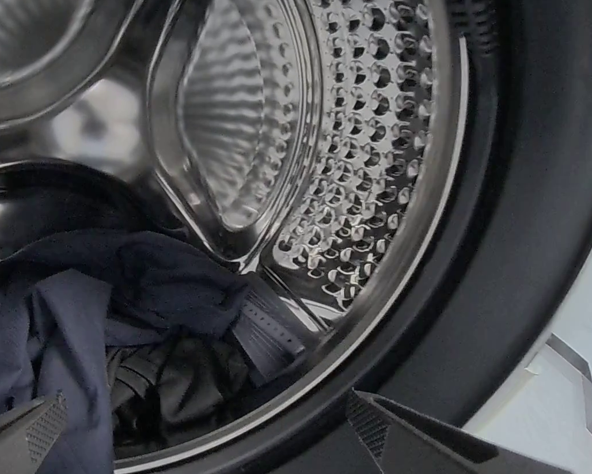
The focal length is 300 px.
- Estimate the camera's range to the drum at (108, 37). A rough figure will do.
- 18 centimetres
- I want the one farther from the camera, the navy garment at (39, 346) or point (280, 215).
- Point (280, 215)
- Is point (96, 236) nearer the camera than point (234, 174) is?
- Yes
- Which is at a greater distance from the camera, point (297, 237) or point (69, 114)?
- Point (297, 237)
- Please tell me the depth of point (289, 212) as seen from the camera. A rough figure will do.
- 38 centimetres
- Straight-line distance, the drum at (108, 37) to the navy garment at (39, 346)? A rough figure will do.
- 24 centimetres
